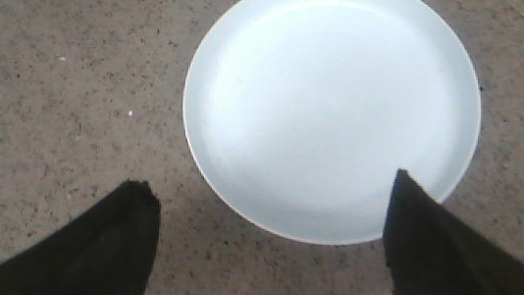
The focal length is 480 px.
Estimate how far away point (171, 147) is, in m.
0.314
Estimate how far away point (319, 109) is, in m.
0.313
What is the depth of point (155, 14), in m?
0.351
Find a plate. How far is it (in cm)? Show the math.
Position in the image: (331, 82)
Edge pixels: (205, 179), (455, 35)
Size in pixels = √((455 - 205)² + (179 - 35)²) = 289 px
Actual size ≈ 18.2 cm
Depth = focal length · actual size / size in pixels = 480 · 18.2 / 289 = 30.2 cm
